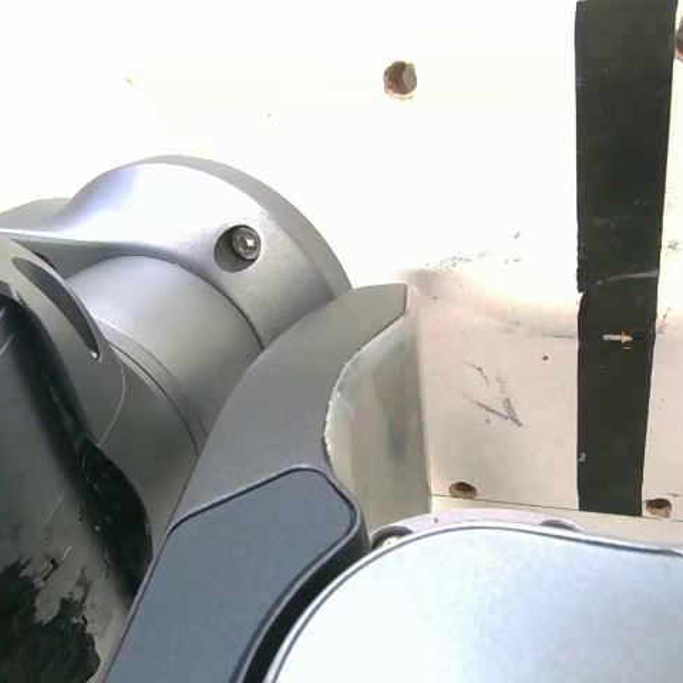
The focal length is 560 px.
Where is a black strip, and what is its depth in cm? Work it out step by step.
Location: (623, 256)
Edge pixels: (578, 258), (659, 258)
Apparent size = 659 − 578 = 81 px
True size ≈ 2.0 cm
Distance = focal length × true size / apparent size = 560 × 2.0 / 81 = 13.8 cm
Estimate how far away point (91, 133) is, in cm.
16.4
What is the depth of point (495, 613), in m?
0.052
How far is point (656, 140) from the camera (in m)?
0.125
